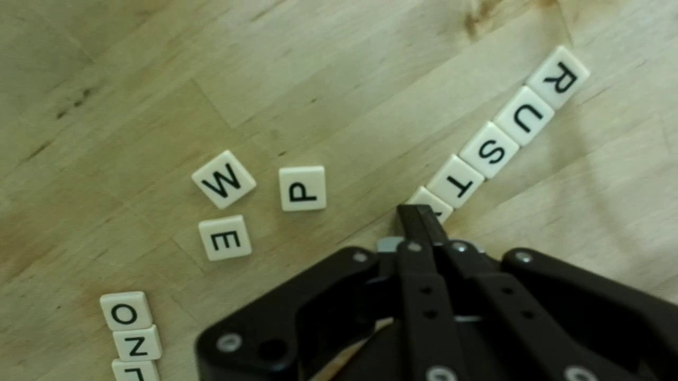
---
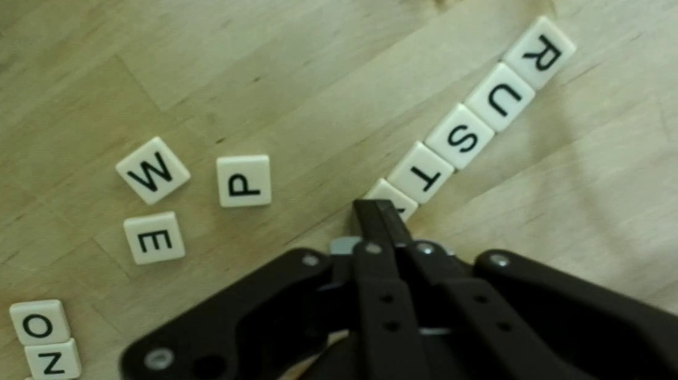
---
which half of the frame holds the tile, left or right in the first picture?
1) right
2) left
2) left
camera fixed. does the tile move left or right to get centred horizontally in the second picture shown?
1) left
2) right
2) right
